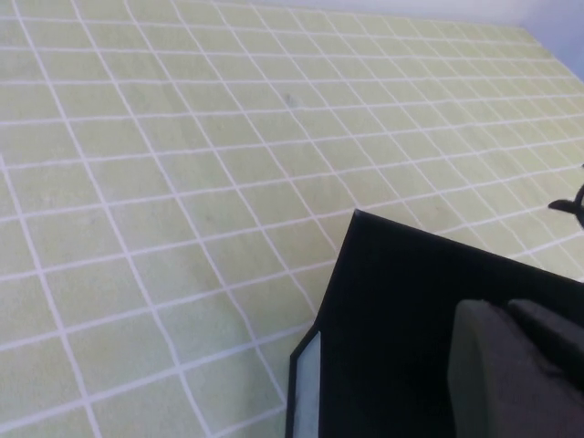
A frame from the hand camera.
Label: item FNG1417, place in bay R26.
Estimate how far from the lens point (287,176) is. Round it.
About 43 centimetres
So how far away from us is point (137,376) in this picture? Round it.
About 28 centimetres
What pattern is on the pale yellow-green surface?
A grid of pale lines
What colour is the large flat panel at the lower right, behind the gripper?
Black
Looking at this photo, what's the depth of the black lid seen at (401,310)? Round it.
About 30 centimetres
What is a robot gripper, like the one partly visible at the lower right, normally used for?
It is used for grasping and moving objects.
Has point (292,255) got more than 24 centimetres of space between it and the camera?
Yep
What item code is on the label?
The item code on the label is FNG1417.
